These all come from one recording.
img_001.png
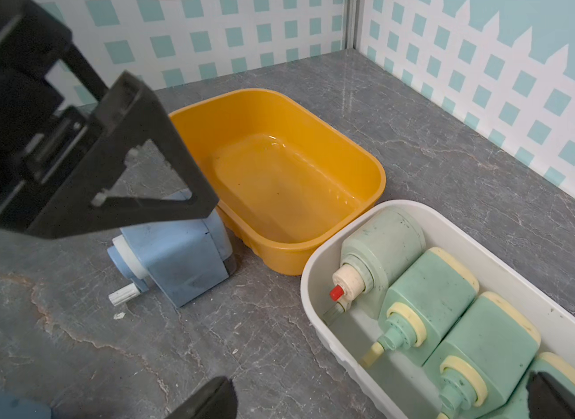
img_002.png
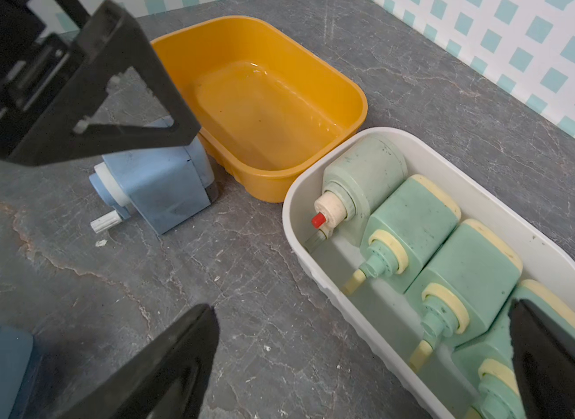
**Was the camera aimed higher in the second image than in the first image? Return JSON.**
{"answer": "no"}

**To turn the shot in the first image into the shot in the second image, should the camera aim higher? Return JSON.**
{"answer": "no"}

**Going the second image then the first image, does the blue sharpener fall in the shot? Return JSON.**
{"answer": "yes"}

